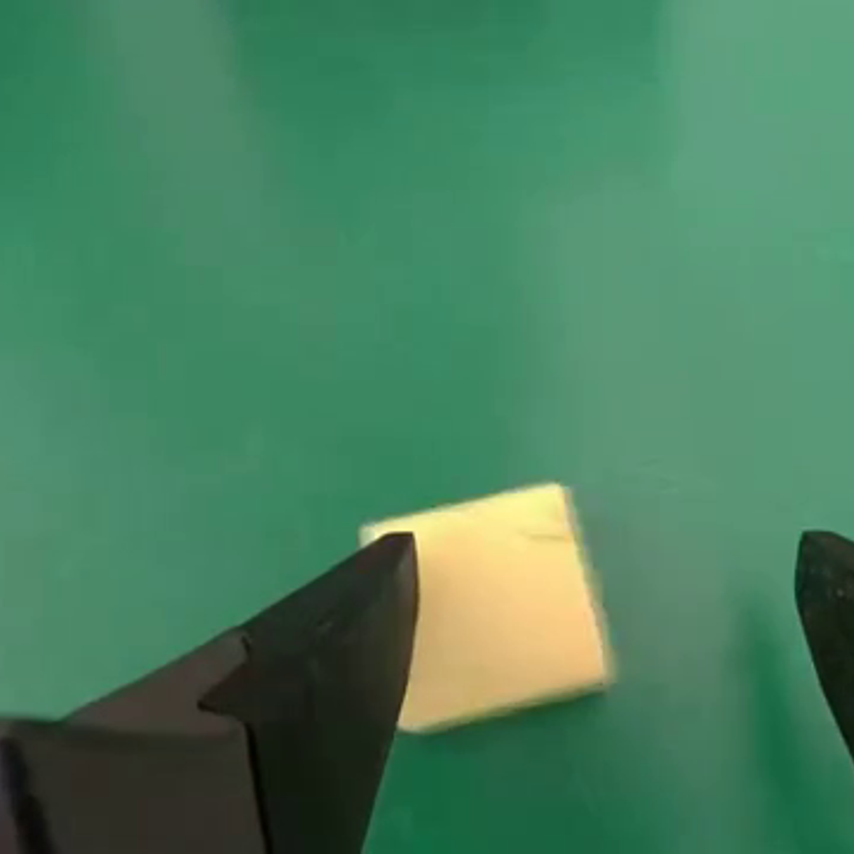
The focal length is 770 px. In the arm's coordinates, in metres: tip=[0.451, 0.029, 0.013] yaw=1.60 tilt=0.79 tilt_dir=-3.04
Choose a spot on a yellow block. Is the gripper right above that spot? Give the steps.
Yellow block: pixel (478, 603)
Going straight down, the gripper lands at: (602, 586)
Offset right in the image ≈ -0.018 m
Offset up in the image ≈ -0.006 m
Image right, in the arm's axes = (cos(yaw), sin(yaw)) = (cos(1.60), sin(1.60)) = (-0.029, 1.000)
Image up, in the arm's axes = (-sin(yaw), cos(yaw)) = (-1.000, -0.029)
Move = offset right × image right + offset up × image up = -0.018 × (-0.029, 1.000) + (-0.006) × (-1.000, -0.029) = (0.007, -0.018) m
New position = tip + move = (0.451, 0.029) + (0.007, -0.018) = (0.458, 0.011) m
Length of the move = √(0.007² + (-0.018)²) = 0.019 m
Lined up (within 0.02 m)? 0.019 < 0.02, so yes
